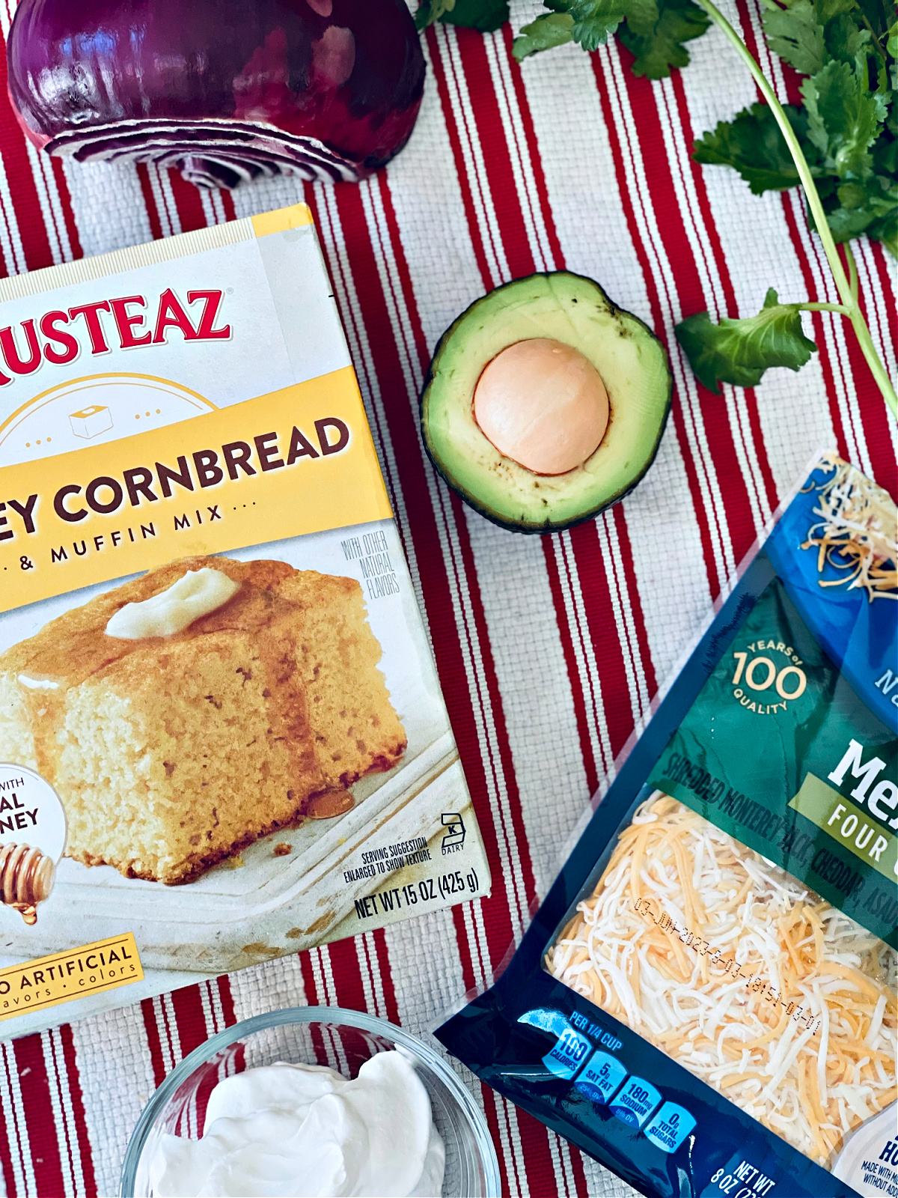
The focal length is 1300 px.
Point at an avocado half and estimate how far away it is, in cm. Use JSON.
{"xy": [618, 374], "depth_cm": 35.8}
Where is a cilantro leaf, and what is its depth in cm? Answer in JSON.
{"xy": [745, 344], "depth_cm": 37.7}
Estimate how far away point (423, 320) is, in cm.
39.1
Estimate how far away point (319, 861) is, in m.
0.347
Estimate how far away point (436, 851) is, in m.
0.349
